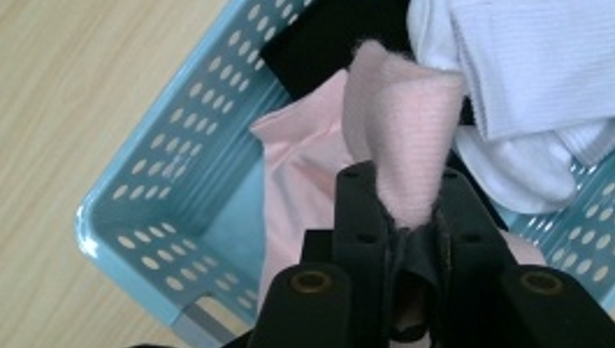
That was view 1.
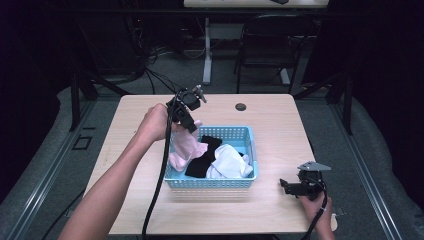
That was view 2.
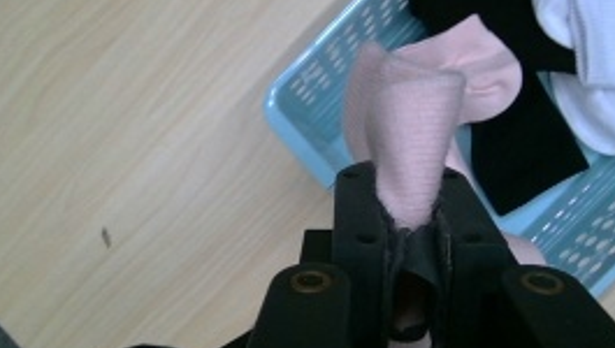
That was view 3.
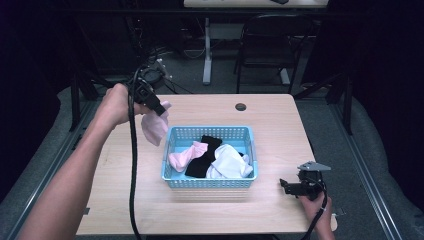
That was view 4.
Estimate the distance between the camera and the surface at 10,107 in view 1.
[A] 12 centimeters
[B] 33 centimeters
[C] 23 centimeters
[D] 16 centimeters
B

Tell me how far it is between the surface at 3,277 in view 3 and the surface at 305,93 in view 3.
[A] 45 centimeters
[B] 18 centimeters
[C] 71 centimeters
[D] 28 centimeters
D

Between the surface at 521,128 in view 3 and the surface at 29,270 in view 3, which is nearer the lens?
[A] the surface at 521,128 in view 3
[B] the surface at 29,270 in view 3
A

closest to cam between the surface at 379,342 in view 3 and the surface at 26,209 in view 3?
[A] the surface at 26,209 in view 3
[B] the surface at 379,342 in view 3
B

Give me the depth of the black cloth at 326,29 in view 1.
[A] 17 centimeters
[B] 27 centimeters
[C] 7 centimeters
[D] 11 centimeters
B

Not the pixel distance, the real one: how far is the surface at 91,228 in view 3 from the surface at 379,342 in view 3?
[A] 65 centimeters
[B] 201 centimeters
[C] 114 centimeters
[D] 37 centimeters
D

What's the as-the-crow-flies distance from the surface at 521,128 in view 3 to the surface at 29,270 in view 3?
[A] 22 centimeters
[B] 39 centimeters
B

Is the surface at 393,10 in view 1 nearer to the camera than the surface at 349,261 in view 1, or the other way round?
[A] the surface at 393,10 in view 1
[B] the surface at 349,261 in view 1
B

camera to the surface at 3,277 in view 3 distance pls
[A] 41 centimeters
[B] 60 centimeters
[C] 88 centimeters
A

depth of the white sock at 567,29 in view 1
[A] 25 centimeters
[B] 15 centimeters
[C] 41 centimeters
A

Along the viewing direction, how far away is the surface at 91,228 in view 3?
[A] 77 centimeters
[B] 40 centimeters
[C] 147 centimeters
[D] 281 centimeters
B

